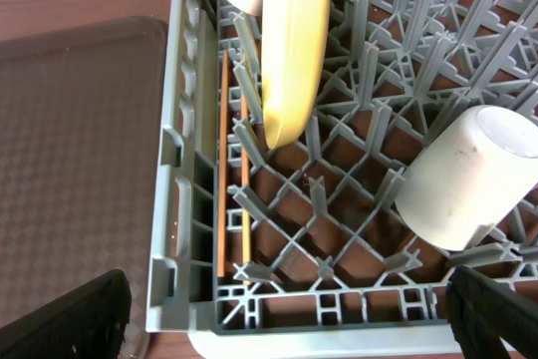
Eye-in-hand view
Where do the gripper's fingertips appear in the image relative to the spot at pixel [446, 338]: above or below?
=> above
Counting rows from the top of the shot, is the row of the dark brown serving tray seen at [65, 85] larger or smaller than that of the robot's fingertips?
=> smaller
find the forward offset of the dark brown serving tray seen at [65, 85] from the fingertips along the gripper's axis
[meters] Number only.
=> 0.338
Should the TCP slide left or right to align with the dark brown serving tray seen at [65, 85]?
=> left
